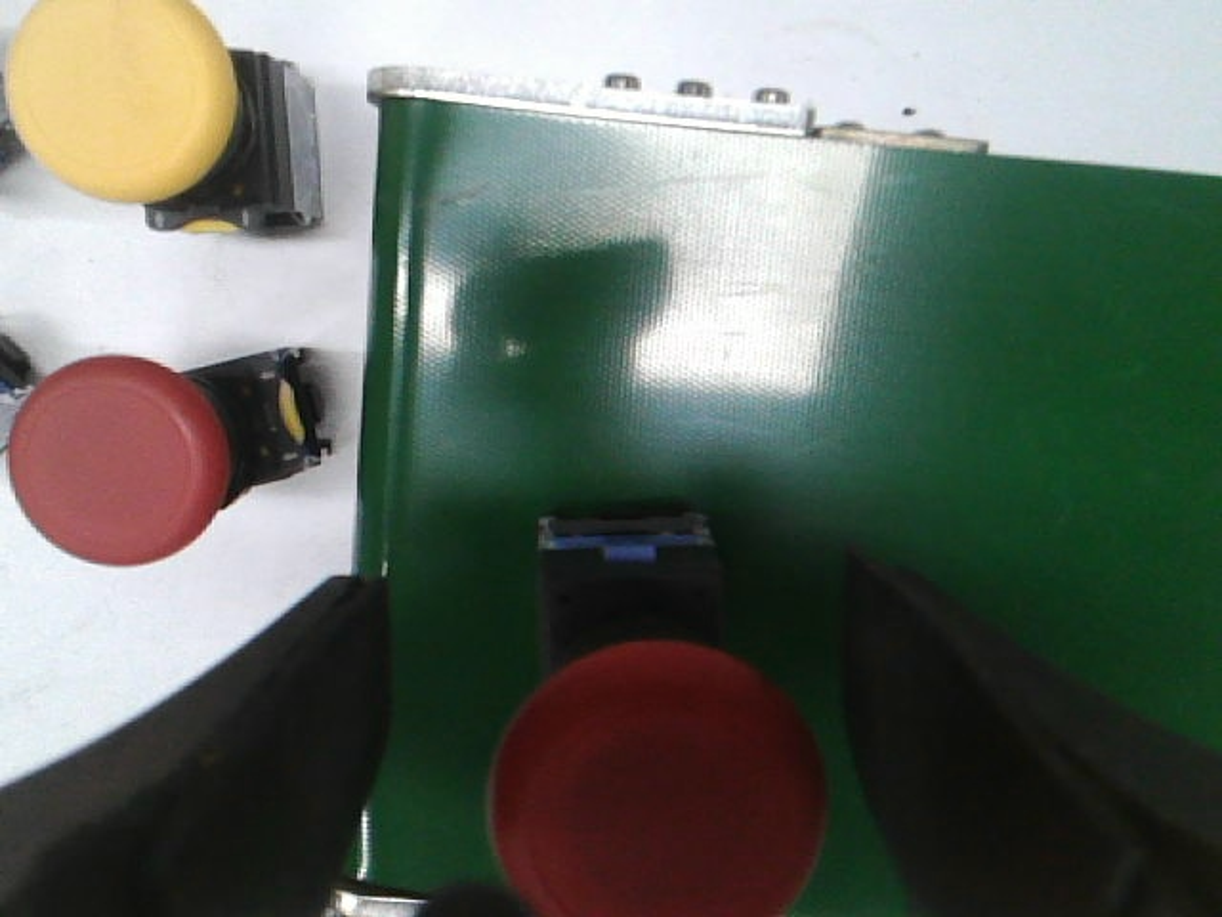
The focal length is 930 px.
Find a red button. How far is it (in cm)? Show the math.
Position in the image: (659, 788)
Opposite edges: (493, 779), (823, 779)
Size in the image = 823 - 493 = 330 px
True size ≈ 4.0 cm
Depth = focal length · true size / size in the image = 930 · 4.0 / 330 = 11.3 cm
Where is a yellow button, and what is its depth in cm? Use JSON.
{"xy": [121, 85], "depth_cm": 16.2}
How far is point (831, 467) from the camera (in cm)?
17.8
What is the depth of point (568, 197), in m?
0.17
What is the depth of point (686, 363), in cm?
17.5
